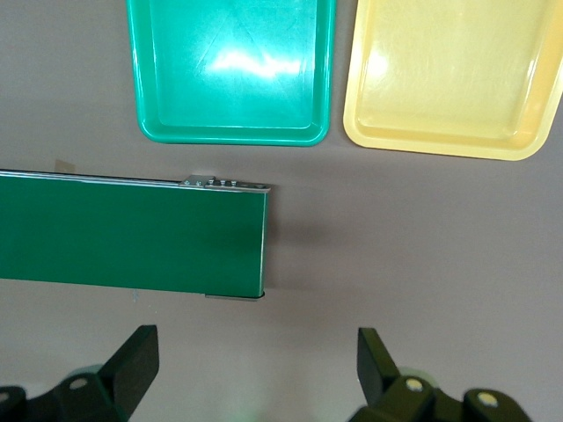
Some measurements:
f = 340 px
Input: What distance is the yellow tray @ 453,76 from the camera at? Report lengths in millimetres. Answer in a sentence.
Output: The yellow tray @ 453,76 sits 439 millimetres from the camera.
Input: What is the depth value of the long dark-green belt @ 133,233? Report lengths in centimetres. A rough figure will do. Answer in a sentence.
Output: The distance between the lens and the long dark-green belt @ 133,233 is 45 centimetres.
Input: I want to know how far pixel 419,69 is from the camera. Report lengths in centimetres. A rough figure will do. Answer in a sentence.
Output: The distance between the lens and pixel 419,69 is 44 centimetres.
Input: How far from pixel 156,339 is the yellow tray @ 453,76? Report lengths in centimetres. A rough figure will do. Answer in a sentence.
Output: The estimated distance from pixel 156,339 to the yellow tray @ 453,76 is 46 centimetres.
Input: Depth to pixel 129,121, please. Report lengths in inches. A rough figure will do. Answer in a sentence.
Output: The camera is separated from pixel 129,121 by 19 inches.
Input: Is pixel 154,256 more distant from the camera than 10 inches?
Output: yep
